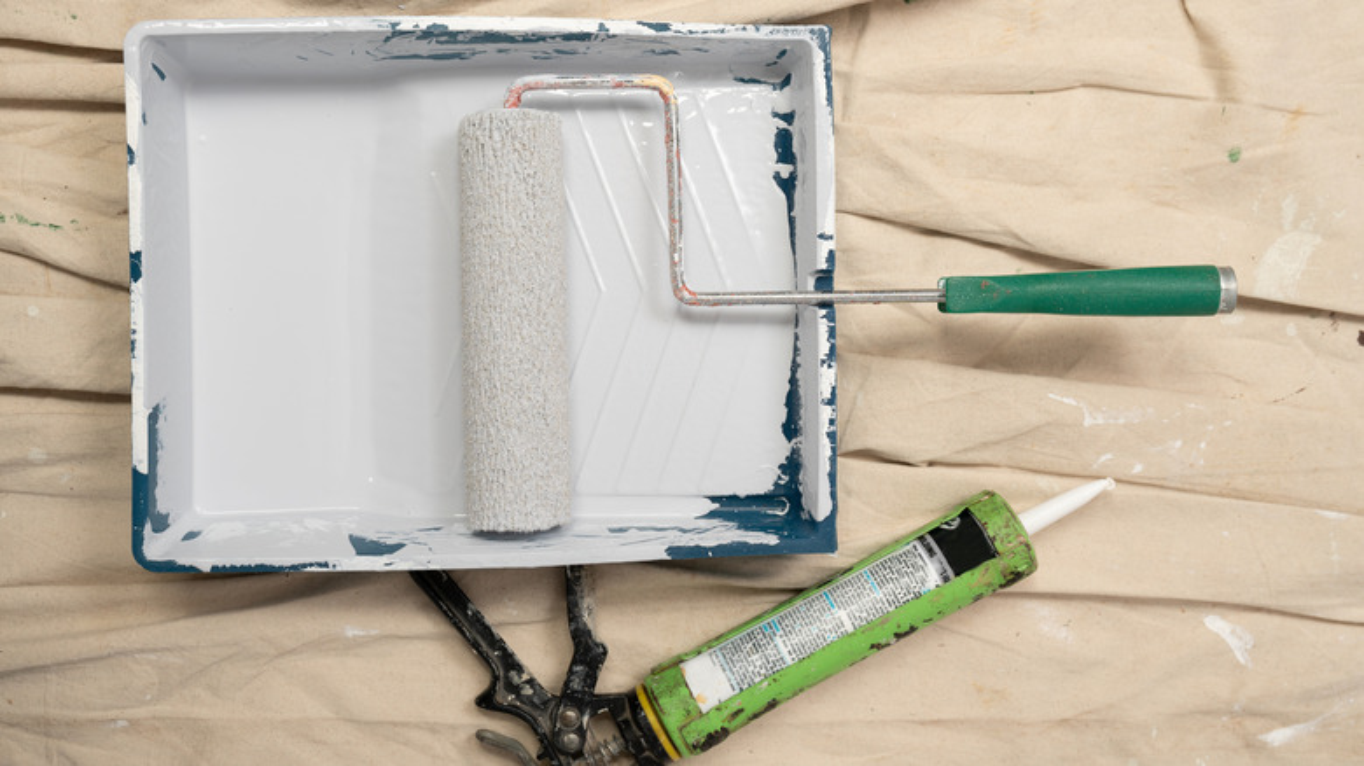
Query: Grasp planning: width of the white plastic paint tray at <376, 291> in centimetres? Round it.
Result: It measures about 30 centimeters.
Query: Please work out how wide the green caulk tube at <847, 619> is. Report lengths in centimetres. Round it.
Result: My estimate is 5 centimeters.
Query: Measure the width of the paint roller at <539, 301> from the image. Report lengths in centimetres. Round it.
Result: Maybe 23 centimeters.
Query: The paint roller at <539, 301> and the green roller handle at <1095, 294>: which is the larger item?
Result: Probably the paint roller.
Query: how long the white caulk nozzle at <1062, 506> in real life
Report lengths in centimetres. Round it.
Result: Probably 6 centimeters.
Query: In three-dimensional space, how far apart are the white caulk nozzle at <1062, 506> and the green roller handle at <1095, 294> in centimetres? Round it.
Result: approx 13 centimeters
